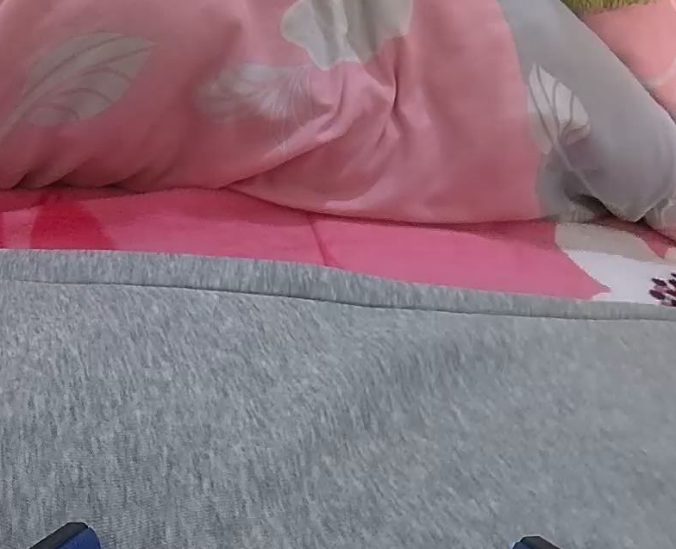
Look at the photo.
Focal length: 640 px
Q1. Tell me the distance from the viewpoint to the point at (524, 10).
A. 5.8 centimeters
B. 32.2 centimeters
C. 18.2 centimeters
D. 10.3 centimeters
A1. B.

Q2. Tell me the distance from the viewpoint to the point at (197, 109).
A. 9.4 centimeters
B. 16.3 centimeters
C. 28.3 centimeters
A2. C.

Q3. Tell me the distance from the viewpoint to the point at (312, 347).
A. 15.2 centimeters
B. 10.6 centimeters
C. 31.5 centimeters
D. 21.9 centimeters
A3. D.

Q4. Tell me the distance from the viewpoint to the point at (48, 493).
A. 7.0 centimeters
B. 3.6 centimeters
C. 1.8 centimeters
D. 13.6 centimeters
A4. D.

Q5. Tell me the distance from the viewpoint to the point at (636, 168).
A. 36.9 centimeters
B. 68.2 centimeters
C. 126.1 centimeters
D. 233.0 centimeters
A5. A.

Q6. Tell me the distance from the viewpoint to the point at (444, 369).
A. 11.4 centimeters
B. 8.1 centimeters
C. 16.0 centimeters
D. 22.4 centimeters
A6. D.

